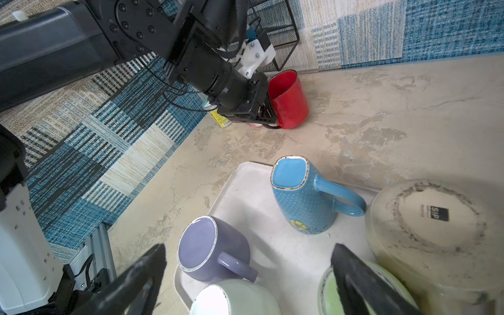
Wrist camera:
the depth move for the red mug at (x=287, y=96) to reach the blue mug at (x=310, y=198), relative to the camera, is closer
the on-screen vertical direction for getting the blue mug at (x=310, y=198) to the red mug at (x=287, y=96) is up
